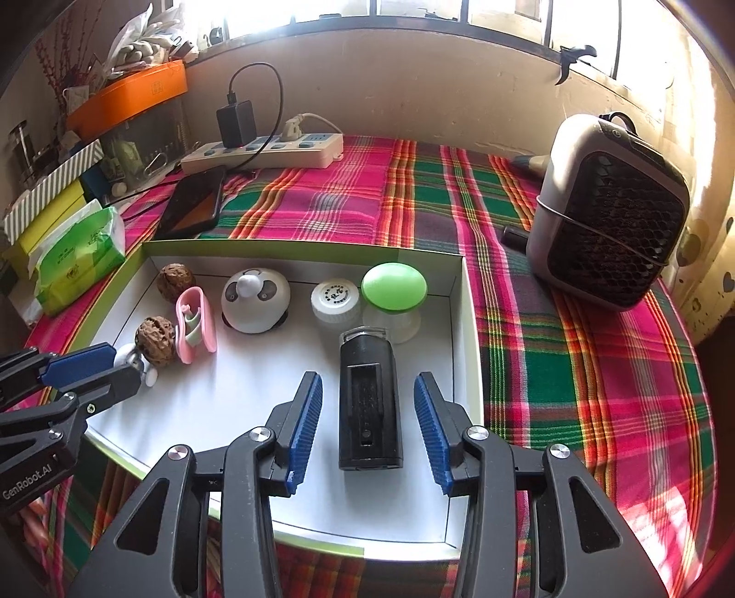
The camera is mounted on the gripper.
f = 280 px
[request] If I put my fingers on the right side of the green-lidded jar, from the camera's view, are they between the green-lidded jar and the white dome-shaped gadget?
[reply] No.
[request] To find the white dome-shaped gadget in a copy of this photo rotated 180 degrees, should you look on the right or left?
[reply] Right.
